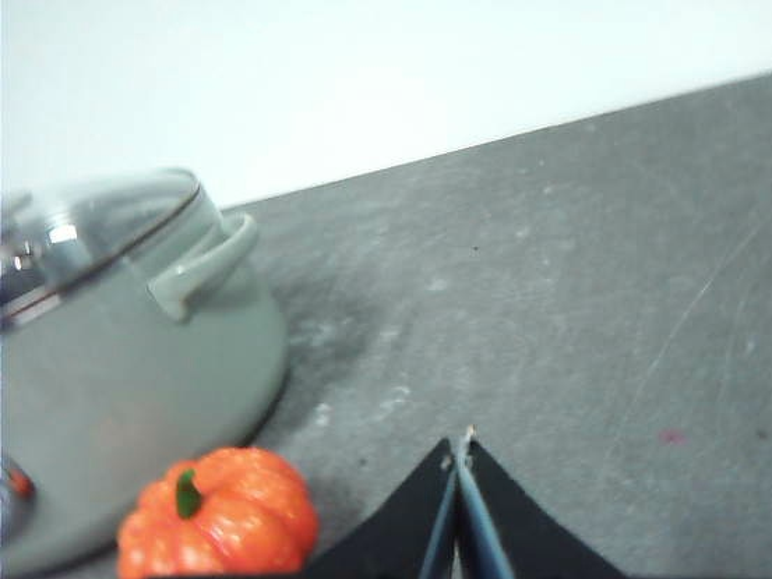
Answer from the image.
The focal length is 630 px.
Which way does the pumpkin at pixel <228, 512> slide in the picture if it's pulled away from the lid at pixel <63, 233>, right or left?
Right
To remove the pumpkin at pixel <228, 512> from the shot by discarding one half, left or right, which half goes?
Left
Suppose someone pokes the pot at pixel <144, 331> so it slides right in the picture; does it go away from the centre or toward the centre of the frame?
Toward the centre
